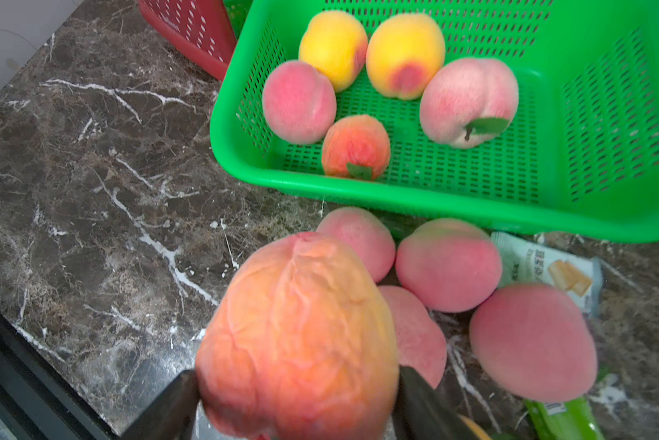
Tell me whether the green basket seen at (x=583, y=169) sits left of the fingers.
Nope.
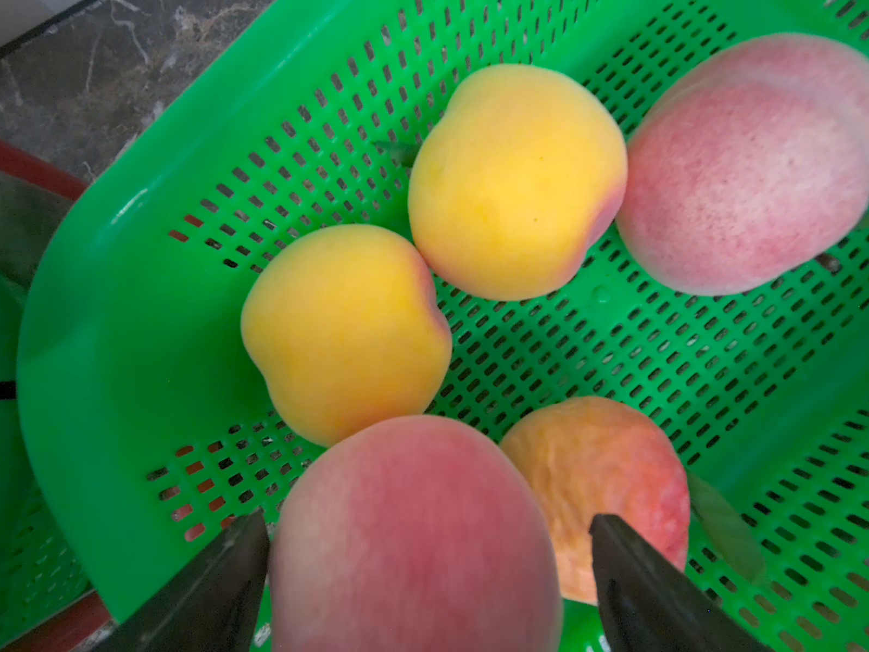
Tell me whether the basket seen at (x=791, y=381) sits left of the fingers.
Nope.
